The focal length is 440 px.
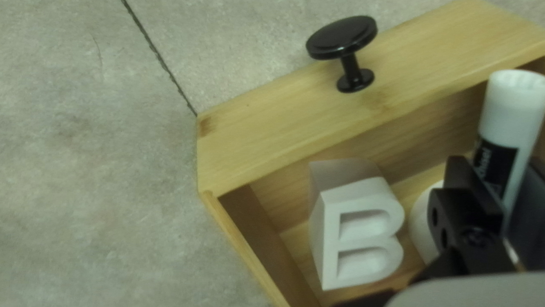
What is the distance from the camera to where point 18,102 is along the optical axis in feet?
0.706

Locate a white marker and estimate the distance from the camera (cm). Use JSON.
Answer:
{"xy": [512, 118], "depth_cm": 12.4}

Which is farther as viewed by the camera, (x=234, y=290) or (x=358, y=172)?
(x=234, y=290)

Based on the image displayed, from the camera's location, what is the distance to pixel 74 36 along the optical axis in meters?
0.202

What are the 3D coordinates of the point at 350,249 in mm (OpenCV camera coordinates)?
(46, 56, 249)

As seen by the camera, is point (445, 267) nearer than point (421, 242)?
Yes

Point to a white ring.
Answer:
(425, 228)

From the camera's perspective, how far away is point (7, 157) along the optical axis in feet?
0.755

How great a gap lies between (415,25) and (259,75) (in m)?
0.081

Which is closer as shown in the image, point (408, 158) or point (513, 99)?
point (513, 99)

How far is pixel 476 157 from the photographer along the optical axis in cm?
13.9

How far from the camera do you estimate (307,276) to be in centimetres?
30.0

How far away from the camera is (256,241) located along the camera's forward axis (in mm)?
210

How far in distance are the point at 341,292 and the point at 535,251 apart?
196mm

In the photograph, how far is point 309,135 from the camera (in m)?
0.174

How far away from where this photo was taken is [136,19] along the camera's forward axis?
20.3cm

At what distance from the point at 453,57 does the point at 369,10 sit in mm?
56

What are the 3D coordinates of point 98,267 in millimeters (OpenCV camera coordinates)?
(-108, 71, 281)
